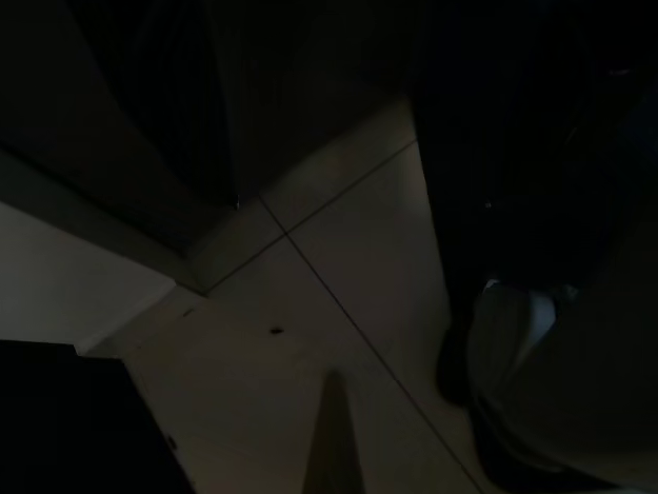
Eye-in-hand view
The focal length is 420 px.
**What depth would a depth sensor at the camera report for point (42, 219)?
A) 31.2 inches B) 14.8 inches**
B

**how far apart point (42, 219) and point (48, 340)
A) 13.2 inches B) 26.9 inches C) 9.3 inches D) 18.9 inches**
C

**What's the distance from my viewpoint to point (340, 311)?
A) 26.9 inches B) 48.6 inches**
A

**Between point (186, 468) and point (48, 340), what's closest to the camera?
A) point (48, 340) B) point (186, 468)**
A

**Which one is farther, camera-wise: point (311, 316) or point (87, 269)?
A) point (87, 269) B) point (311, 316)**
B

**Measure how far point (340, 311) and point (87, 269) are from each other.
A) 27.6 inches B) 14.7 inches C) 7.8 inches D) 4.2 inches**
B

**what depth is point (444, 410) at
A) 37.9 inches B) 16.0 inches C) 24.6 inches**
C

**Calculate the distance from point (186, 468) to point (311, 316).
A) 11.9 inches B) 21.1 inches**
A

